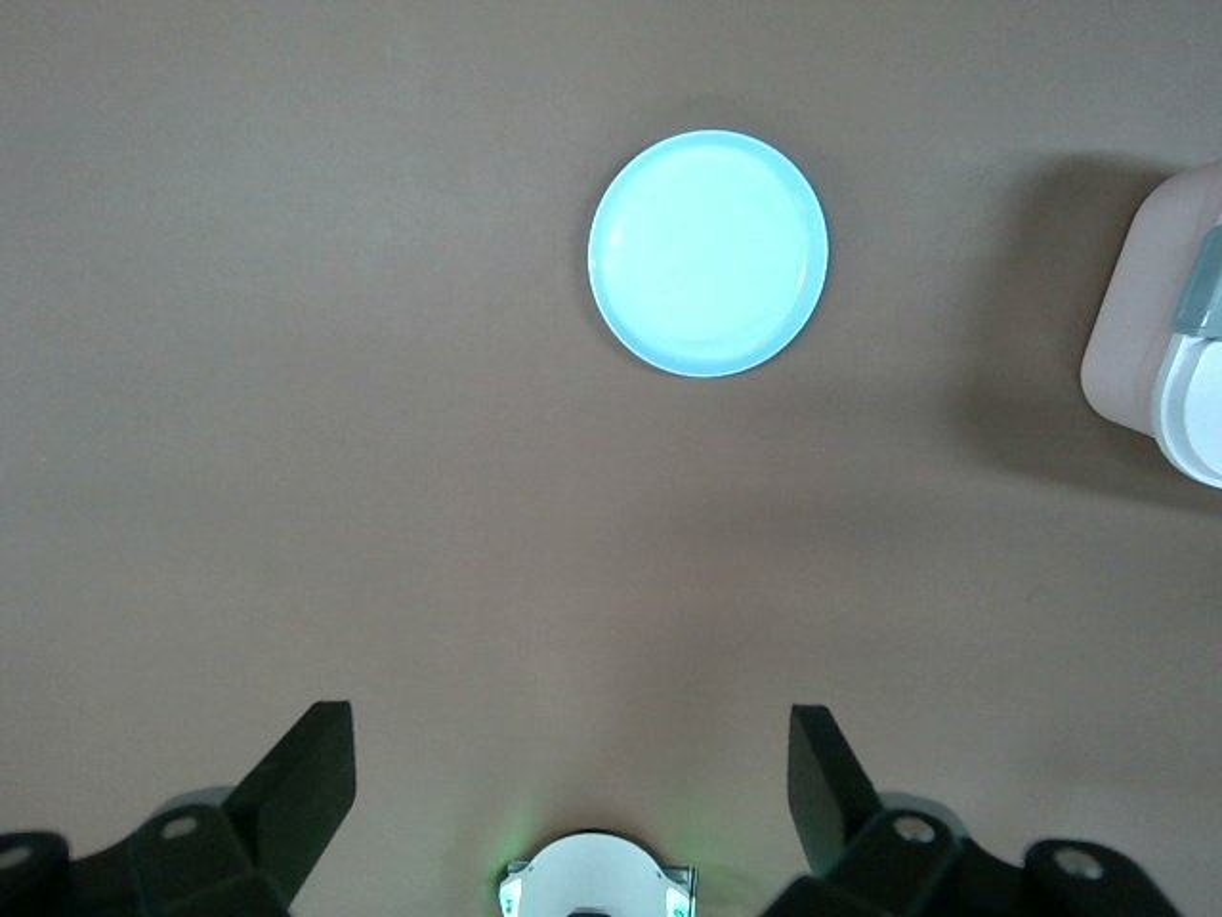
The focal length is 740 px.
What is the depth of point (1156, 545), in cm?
63.8
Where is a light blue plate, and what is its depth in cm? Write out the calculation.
Location: (711, 228)
Edges: (708, 130), (708, 375)
Size in the image = 375 - 130 = 245 px
Actual size ≈ 18.5 cm
Depth = focal length · actual size / size in the image = 740 · 18.5 / 245 = 55.9 cm
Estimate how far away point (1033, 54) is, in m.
0.549
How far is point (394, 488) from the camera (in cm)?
64.5
